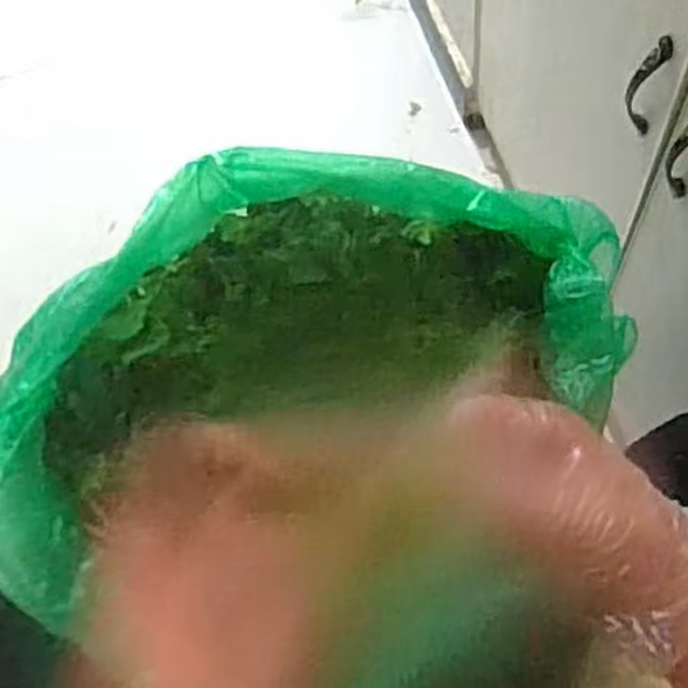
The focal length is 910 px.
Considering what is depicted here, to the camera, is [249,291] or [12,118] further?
[12,118]

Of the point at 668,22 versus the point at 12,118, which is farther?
the point at 12,118

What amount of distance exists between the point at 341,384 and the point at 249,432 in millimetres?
72

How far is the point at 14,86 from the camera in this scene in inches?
57.94

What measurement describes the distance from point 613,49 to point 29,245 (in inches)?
36.21

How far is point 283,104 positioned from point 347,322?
871 mm

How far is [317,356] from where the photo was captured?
2.106ft

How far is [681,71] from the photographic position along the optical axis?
1.997 ft

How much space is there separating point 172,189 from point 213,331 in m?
0.12

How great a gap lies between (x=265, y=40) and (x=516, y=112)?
619 millimetres

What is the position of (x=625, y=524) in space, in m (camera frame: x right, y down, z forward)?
(0.117, 0.075, 0.370)

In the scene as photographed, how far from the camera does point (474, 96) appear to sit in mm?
1265

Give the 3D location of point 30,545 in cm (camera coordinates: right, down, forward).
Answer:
(-15.9, 10.3, 52.2)

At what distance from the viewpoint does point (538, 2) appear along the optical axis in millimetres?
876

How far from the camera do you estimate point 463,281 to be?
0.66m

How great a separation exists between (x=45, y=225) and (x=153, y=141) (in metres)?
0.19

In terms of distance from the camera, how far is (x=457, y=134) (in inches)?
52.75

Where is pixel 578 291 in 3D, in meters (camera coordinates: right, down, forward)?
(0.153, -0.034, 0.578)

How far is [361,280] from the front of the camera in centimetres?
64.5

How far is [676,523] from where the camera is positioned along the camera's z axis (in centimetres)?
37.9
